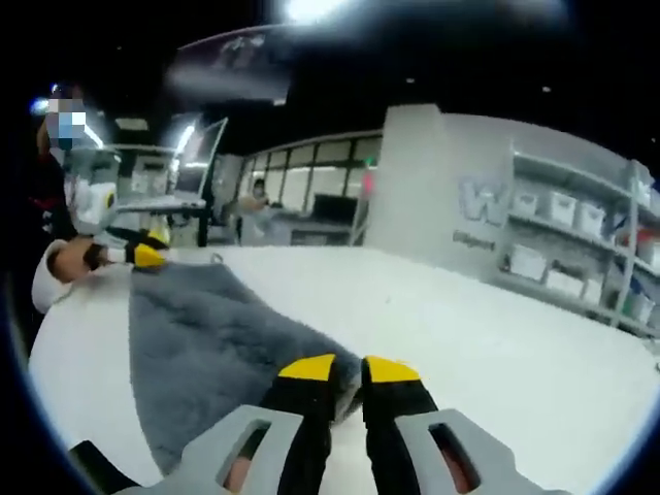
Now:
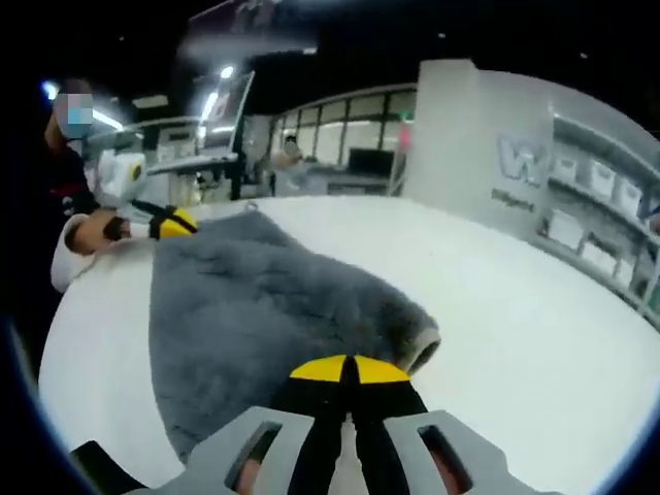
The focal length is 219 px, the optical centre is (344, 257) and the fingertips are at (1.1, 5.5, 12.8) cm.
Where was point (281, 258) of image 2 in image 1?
[241, 313]
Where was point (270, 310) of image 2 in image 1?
[233, 359]
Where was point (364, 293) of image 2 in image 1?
[305, 347]
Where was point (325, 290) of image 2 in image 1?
[278, 343]
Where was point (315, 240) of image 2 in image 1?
[273, 293]
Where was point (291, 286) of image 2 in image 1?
[251, 338]
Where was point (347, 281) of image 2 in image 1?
[296, 336]
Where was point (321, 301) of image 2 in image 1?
[274, 352]
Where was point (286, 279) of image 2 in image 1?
[246, 333]
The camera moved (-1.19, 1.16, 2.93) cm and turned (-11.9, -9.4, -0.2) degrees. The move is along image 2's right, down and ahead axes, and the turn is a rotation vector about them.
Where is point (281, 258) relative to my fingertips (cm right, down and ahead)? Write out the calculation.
Same point in image 1: (241, 313)
Lens distortion: small
With the camera's turn undone = (241, 313) rotated by (11.9, 9.4, 0.2) degrees = (284, 264)
Shift in y = 264 - 258 = 6 px, too small to triangulate
Depth by eye: about 17.3 cm
Right of the camera = (x - centre x) * depth / focal length = (281 - 344) * 17.3 / 219 = -5.0 cm
Down from the camera = (y - centre y) * depth / focal length = (258 - 257) * 17.3 / 219 = 0.1 cm
From the fingertips = (right, down, depth) - fingertips = (-5.0, 0.1, 17.3) - (1.1, 5.5, 12.8) = (-6.1, -5.4, 4.5) cm
Between the fingers? no
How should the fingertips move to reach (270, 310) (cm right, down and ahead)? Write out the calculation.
Same point in image 1: (233, 359)
Lens distortion: too large to triangulate
Depth by eye: about 13.8 cm
Right of the camera: about -4.9 cm
Down from the camera: about 3.6 cm
From the fingertips = (right, down, depth) - fingertips = (-4.9, 3.6, 13.8) - (1.1, 5.5, 12.8) = (-6.0, -1.9, 1.0) cm
Between the fingers? no
